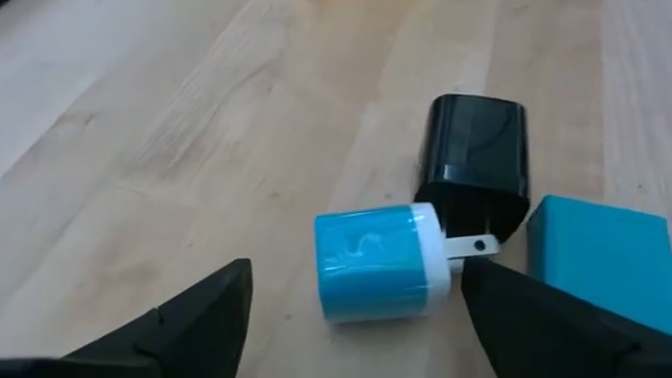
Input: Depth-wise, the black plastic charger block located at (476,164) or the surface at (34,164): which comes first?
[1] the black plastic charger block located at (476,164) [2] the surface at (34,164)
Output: 1
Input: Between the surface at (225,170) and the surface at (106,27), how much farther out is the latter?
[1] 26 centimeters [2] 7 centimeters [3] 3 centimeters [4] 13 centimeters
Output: 2
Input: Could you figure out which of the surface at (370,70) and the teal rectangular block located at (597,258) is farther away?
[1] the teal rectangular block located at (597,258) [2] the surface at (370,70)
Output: 2
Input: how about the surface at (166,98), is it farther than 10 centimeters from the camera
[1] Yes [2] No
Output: 1
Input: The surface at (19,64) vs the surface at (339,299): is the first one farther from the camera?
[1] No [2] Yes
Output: 2
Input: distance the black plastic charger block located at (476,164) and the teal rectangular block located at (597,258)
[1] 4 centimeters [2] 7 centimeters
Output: 1
